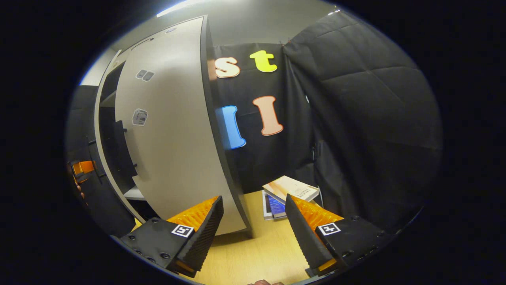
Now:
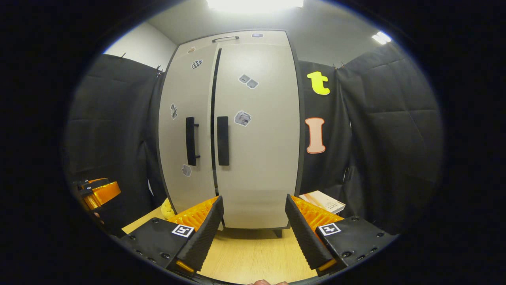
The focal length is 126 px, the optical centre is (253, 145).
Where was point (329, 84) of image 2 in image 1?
[276, 61]
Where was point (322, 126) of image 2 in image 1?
[274, 104]
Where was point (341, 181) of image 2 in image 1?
[311, 159]
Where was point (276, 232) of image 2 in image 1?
[246, 234]
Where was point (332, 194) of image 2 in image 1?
[303, 176]
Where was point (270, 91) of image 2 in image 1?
[165, 78]
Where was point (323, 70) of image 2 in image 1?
[268, 48]
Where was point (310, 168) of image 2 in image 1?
[271, 151]
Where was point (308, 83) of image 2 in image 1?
[251, 63]
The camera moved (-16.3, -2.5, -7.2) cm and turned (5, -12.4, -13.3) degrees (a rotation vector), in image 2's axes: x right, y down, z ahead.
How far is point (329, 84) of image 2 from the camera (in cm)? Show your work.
Match in image 1: (276, 61)
Lens distortion: too large to triangulate
Estimated depth ≈ 87.5 cm
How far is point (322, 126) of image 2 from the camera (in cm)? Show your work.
Match in image 1: (274, 104)
Lens distortion: too large to triangulate
Estimated depth ≈ 89.5 cm
